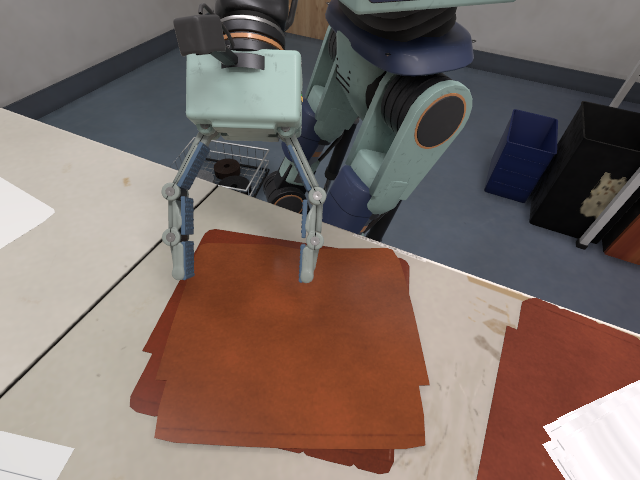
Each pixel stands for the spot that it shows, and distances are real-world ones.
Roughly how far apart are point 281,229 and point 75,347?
24.5cm

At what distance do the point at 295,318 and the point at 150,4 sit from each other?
2757mm

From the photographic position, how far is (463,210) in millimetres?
1616

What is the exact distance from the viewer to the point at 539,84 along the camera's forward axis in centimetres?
249.7

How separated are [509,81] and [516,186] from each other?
51.21 inches

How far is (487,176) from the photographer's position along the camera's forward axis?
176.6cm

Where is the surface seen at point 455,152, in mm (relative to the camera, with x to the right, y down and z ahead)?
(705, -455, 1914)

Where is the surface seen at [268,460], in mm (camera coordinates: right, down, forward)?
(-41, 176, 294)

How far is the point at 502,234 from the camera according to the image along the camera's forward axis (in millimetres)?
1526

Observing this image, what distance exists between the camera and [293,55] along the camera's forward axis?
0.303 m

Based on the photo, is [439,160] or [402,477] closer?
[402,477]

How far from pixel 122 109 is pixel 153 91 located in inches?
9.71

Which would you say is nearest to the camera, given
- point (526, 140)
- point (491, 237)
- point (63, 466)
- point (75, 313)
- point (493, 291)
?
point (63, 466)

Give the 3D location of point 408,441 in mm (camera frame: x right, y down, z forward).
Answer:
(73, 167, 305)

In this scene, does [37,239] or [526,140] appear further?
[526,140]

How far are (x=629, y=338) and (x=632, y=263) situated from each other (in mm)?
1405

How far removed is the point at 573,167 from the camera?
134.2 cm

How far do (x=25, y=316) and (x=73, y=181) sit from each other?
0.216 meters

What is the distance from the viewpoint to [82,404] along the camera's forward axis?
1.037 ft

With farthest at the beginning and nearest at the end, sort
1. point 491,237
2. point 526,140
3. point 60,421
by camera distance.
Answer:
point 526,140 → point 491,237 → point 60,421

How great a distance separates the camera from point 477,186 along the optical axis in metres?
1.732

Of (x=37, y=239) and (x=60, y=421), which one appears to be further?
(x=37, y=239)

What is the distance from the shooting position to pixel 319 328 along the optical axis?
0.371m
